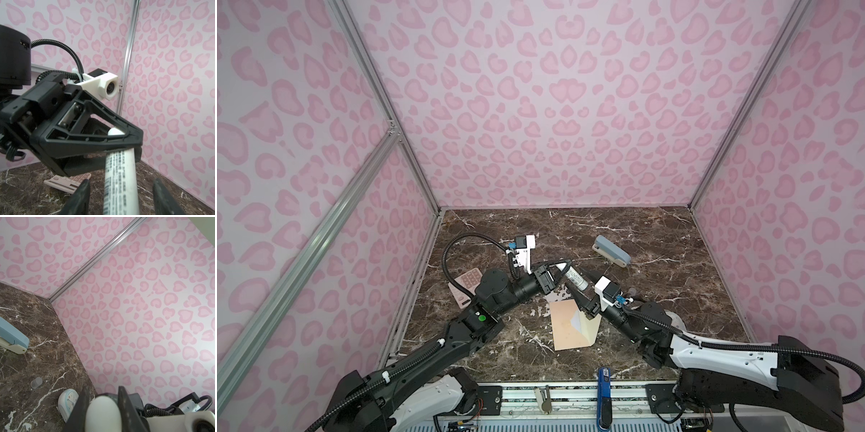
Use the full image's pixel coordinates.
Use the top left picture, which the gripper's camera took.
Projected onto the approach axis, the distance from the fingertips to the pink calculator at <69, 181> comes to 0.22 m.
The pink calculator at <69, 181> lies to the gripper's left.
